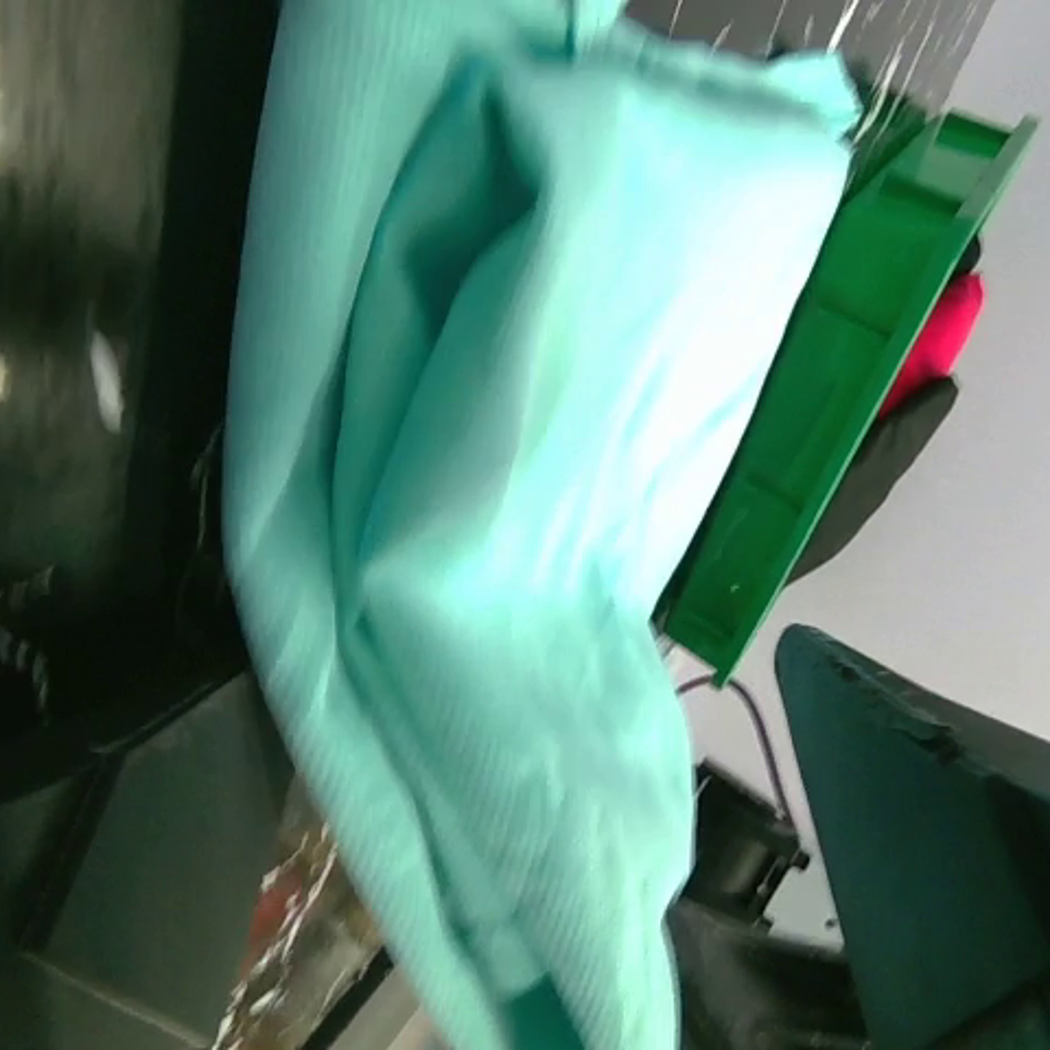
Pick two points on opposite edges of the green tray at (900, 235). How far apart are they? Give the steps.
Actual span ≈ 39.3 cm
Opposite edges: (675, 640), (967, 117)
Span in pixels = √((967 - 675)² + (640 - 117)²) = 599 px
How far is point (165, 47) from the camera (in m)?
0.08
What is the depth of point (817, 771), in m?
0.12
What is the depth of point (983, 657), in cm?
76.9
